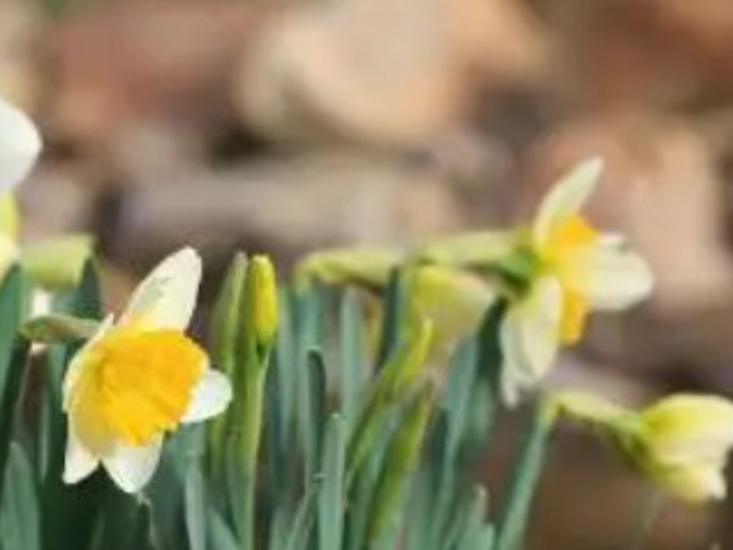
<question>Let me know whether the flower petal @ (x=530, y=336) exceeds 1 centimetre in width.
A) No B) Yes</question>
<answer>B)</answer>
<question>What is the true length of the flower petal @ (x=530, y=336), not its size in pixels?
A) 18 centimetres B) 9 centimetres C) 4 centimetres</question>
<answer>C)</answer>
<question>In the real world, how wide is the yellow center of flower @ (x=137, y=384)?
A) 5 centimetres B) 8 centimetres</question>
<answer>A)</answer>
<question>Please tell me the depth of the flower petal @ (x=530, y=336) as seen from the camera.
A) 170 centimetres B) 314 centimetres C) 92 centimetres D) 50 centimetres</question>
<answer>A)</answer>
